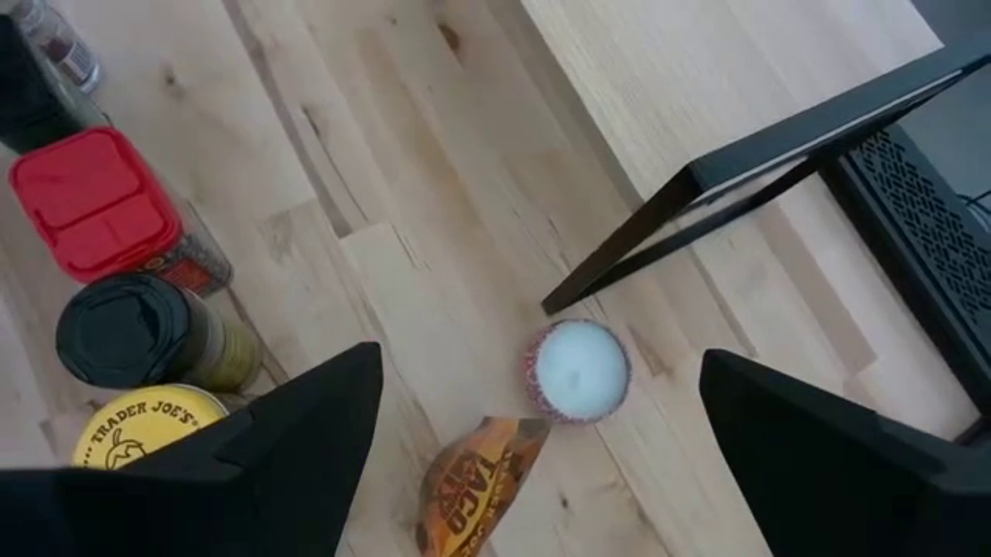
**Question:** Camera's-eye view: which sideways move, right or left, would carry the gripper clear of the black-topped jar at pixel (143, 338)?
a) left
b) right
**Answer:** b) right

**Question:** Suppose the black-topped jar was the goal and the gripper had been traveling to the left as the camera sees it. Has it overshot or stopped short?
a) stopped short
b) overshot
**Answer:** a) stopped short

